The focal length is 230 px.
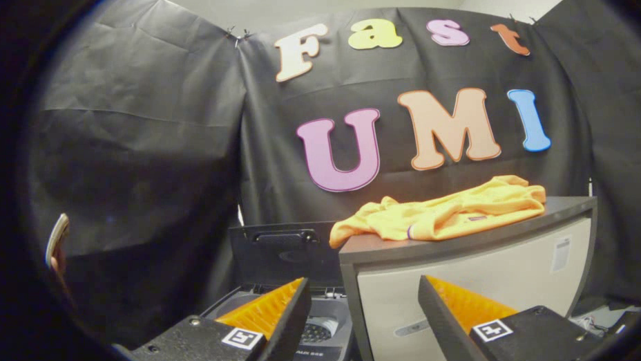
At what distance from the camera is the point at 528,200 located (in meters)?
0.165

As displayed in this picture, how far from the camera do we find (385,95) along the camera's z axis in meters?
0.705

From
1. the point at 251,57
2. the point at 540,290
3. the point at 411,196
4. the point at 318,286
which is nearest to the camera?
the point at 540,290

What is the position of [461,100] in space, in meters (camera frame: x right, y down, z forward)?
(0.458, -0.318, 0.609)

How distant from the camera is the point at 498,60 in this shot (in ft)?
1.815

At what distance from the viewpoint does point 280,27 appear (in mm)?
889

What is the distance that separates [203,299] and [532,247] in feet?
2.579

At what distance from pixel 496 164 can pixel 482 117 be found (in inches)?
7.50

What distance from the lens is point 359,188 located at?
0.737 m

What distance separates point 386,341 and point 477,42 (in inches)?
43.23

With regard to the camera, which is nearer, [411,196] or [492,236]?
[492,236]

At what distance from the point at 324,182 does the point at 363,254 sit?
0.589 m

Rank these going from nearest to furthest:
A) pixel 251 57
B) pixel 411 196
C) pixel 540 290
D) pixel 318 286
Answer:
pixel 540 290, pixel 318 286, pixel 411 196, pixel 251 57

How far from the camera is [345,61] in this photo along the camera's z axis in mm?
761

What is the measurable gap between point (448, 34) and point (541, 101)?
0.490 meters

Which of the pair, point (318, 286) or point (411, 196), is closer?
point (318, 286)

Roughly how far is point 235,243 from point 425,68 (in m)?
0.896

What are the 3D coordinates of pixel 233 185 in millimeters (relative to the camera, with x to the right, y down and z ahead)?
(-326, 20, 798)

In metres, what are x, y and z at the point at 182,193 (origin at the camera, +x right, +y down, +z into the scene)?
(-0.405, 0.038, 0.569)

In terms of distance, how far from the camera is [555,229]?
0.466ft

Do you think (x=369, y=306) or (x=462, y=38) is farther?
(x=462, y=38)

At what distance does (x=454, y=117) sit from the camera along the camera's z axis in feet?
2.027

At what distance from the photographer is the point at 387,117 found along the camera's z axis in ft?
2.312
